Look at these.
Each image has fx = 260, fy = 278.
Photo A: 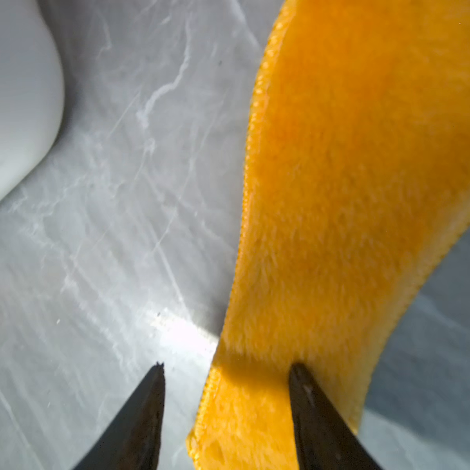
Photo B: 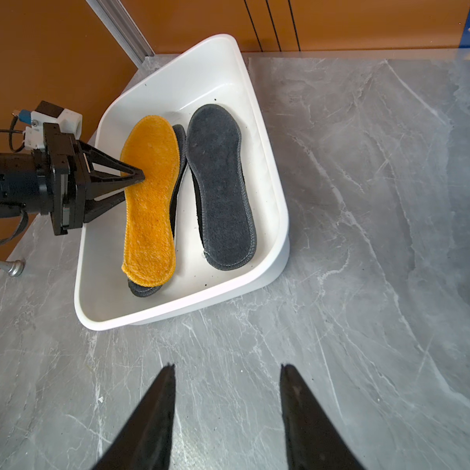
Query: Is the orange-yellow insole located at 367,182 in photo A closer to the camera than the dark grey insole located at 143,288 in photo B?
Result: Yes
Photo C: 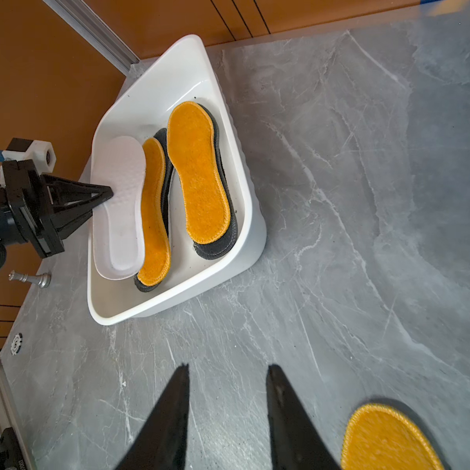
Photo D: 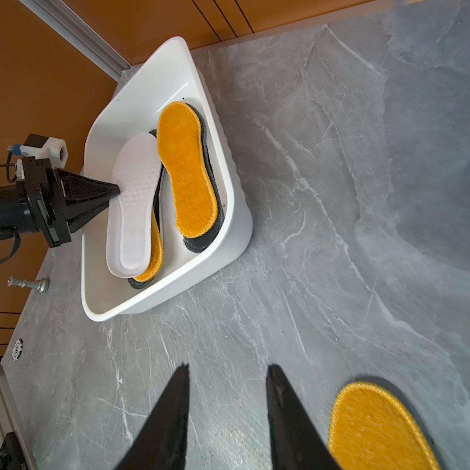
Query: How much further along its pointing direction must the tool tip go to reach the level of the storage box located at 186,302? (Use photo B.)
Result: 11.8cm
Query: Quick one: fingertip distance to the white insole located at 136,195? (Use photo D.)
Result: 34.1cm
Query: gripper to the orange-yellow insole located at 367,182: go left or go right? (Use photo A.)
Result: Right
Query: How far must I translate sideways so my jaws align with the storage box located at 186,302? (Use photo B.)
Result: Left by 3.8cm
